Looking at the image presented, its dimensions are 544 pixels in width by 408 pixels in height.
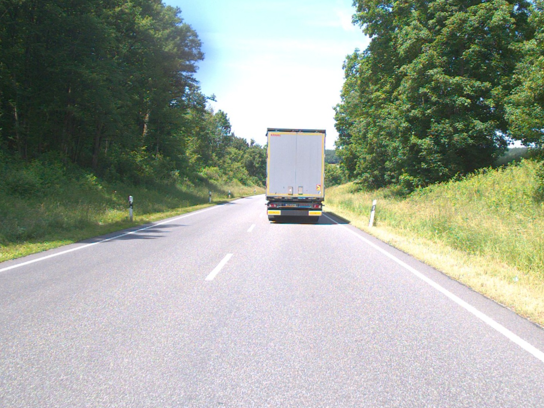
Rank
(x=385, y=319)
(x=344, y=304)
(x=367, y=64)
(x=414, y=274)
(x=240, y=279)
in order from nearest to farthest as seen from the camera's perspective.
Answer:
(x=385, y=319) < (x=344, y=304) < (x=240, y=279) < (x=414, y=274) < (x=367, y=64)

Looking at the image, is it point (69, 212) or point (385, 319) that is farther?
point (69, 212)

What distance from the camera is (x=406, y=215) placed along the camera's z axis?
2804cm

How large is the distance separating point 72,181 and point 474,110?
25.2m

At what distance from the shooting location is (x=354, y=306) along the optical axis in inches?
332

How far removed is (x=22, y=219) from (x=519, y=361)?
66.9ft

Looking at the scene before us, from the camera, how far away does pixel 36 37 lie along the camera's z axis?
40.4 metres

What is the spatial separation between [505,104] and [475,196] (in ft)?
31.0

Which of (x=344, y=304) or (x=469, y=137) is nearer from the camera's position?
(x=344, y=304)

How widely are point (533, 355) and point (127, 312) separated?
474 cm

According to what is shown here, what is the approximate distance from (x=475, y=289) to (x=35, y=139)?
3602 cm

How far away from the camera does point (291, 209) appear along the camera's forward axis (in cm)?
2812

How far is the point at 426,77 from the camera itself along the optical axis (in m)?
38.1

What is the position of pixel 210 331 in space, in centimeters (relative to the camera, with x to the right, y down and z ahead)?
(-65, 131, 694)

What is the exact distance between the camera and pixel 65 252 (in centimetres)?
1516

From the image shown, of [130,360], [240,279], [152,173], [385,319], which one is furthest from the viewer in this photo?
[152,173]

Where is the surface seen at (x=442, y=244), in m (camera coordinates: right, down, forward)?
(5.07, 1.15, 18.82)

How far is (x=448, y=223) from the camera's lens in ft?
58.9

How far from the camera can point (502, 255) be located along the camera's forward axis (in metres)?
14.1

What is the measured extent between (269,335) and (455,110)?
3393 centimetres

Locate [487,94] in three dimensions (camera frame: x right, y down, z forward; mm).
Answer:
(12204, -5916, 35675)

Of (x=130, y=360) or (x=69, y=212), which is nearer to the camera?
(x=130, y=360)

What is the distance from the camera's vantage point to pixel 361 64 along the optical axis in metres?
45.7
